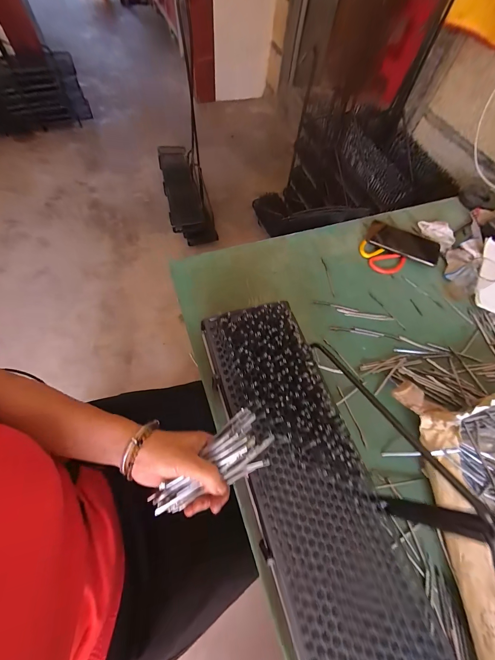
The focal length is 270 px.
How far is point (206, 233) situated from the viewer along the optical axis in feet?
4.062

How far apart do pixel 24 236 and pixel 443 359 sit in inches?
79.10

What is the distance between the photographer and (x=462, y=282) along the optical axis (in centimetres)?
58.6

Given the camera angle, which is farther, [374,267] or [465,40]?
[465,40]

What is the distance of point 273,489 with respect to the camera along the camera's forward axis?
32.5cm

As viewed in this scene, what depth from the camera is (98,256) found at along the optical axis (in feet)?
4.432

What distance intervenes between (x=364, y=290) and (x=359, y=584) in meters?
0.477

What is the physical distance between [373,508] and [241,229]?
1.263 meters

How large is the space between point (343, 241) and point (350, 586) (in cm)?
60.3

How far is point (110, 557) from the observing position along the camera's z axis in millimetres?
339

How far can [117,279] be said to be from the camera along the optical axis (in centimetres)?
130.2

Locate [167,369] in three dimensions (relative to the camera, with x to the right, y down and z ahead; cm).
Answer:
(-32.0, 15.0, 108.3)

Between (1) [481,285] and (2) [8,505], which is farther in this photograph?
(1) [481,285]

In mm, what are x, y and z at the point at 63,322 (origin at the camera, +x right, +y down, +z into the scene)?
(-825, -38, 1212)

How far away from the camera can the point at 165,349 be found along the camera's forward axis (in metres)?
1.161

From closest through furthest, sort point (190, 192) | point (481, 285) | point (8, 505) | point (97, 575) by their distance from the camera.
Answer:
point (8, 505) < point (97, 575) < point (481, 285) < point (190, 192)

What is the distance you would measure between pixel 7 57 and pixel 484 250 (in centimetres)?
243.2

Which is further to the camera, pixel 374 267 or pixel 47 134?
pixel 47 134

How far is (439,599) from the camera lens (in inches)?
14.44

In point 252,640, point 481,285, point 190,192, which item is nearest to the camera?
point 481,285

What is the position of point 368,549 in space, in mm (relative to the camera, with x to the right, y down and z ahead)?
(134, 243, 310)

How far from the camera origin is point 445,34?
2.928ft

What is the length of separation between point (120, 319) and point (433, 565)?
1.248 metres
